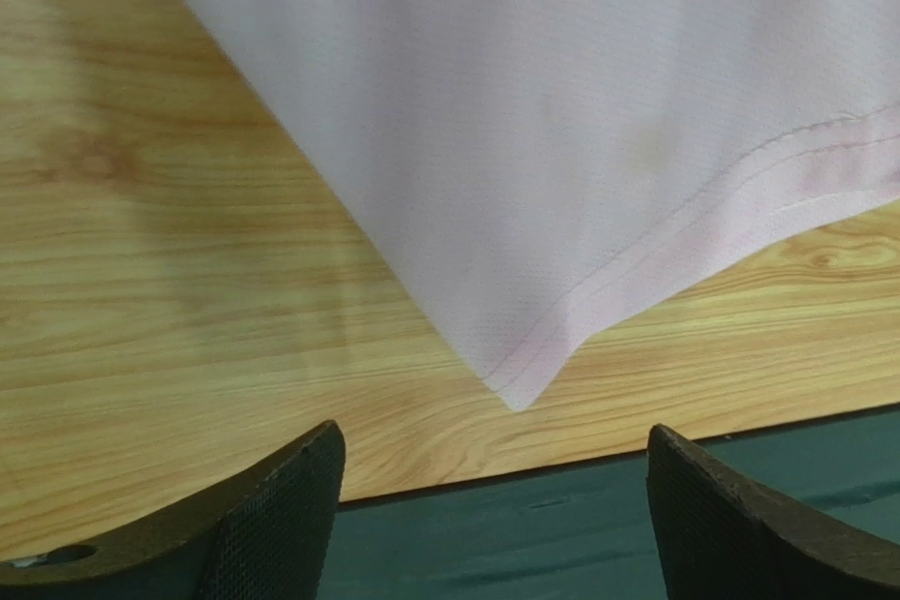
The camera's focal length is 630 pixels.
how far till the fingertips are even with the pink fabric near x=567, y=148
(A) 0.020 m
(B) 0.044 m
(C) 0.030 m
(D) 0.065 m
B
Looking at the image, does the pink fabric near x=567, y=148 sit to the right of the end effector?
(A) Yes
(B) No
A
